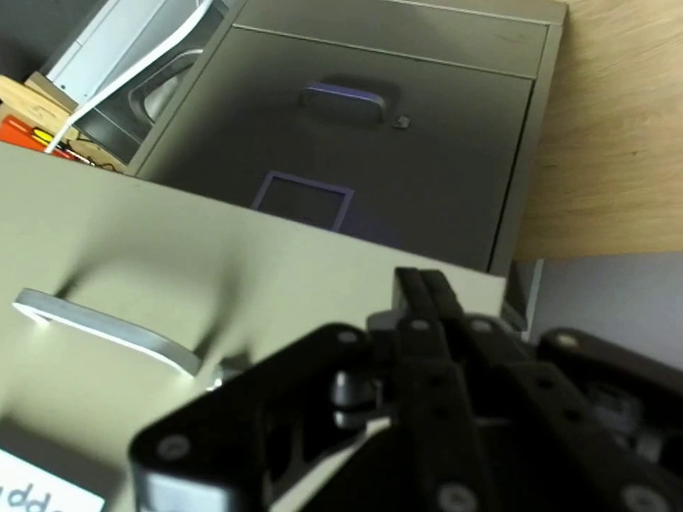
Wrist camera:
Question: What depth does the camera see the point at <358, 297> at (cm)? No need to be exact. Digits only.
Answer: 33

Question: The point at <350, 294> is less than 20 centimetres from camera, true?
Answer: nope

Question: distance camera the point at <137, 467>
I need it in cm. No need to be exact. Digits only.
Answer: 8

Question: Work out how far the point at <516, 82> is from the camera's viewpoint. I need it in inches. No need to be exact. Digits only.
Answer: 20

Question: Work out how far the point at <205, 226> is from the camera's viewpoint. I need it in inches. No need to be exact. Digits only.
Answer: 14

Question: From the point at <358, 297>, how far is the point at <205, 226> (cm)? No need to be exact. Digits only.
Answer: 12

